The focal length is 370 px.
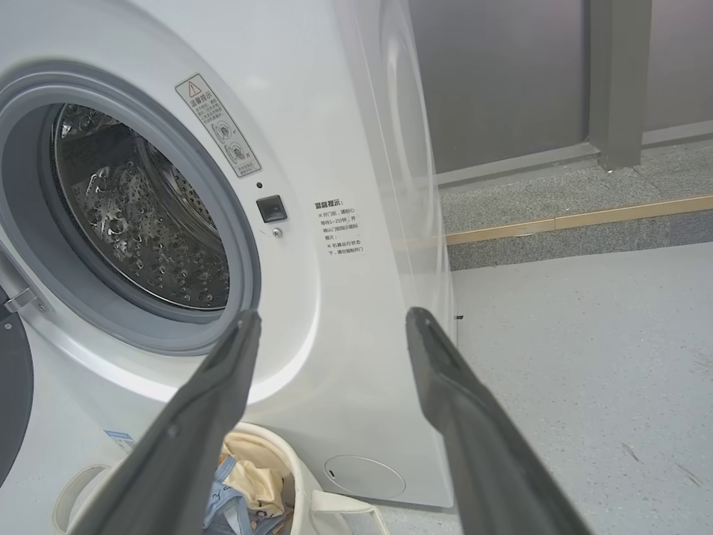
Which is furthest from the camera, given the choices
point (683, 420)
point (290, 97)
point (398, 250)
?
point (683, 420)

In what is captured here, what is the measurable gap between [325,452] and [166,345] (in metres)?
0.253

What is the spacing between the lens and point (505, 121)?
1101mm

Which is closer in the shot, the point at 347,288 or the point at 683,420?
the point at 347,288

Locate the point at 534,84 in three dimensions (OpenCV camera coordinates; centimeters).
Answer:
(49.7, -51.4, 103.7)

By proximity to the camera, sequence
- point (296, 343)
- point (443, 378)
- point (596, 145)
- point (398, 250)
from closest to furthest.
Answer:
point (443, 378)
point (398, 250)
point (296, 343)
point (596, 145)

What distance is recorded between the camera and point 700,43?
878 millimetres

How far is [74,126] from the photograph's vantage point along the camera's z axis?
1.450ft

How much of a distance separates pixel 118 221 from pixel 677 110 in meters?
1.347

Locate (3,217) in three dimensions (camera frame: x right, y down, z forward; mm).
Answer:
(-412, -59, 388)

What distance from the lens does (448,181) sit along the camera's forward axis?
1183mm

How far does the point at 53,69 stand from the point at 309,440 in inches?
18.80

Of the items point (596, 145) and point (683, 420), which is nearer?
point (683, 420)

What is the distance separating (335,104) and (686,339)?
0.766 metres

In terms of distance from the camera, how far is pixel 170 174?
26.69 inches

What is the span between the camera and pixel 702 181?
84.3 centimetres

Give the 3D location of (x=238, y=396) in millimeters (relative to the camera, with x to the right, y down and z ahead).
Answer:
(-27, 30, 83)

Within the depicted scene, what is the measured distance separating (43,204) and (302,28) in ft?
1.361

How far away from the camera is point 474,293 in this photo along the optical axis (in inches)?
35.83

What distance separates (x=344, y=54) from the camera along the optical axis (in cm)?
23.0

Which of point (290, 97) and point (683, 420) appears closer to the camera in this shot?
point (290, 97)

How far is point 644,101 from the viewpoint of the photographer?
907 mm

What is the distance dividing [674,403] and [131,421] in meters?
0.855
